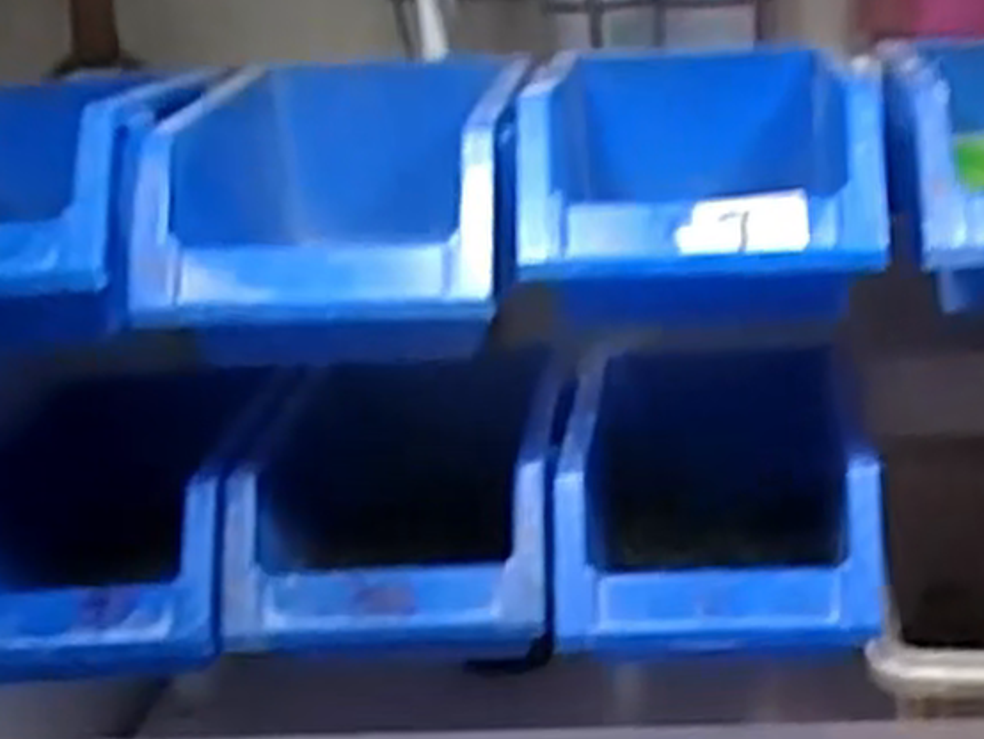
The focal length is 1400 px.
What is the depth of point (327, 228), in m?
0.51
